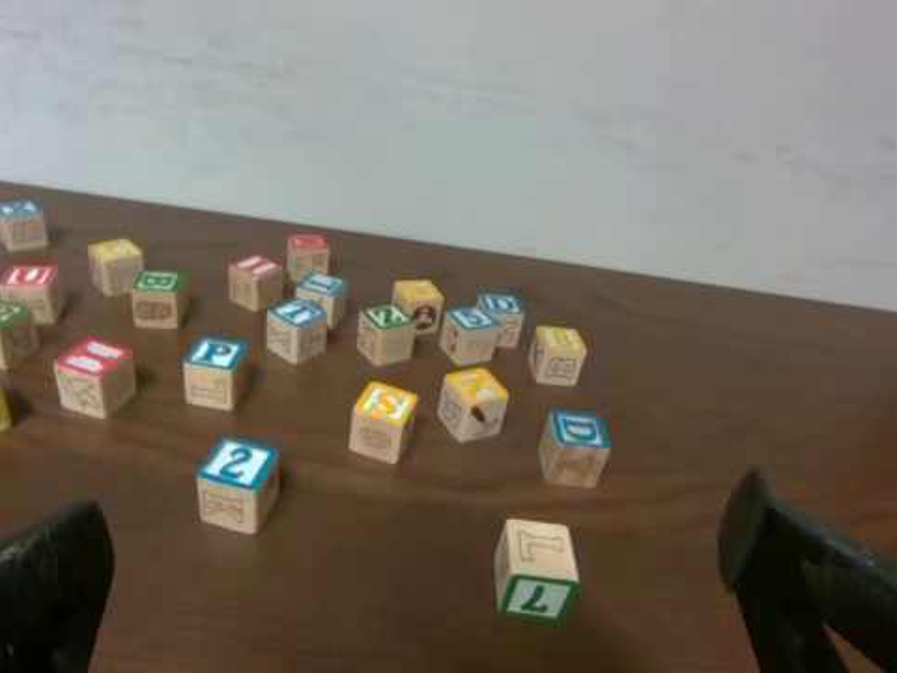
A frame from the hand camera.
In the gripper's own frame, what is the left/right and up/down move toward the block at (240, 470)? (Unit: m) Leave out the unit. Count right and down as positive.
(-0.081, 0.104)
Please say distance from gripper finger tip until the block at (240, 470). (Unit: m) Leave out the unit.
0.207
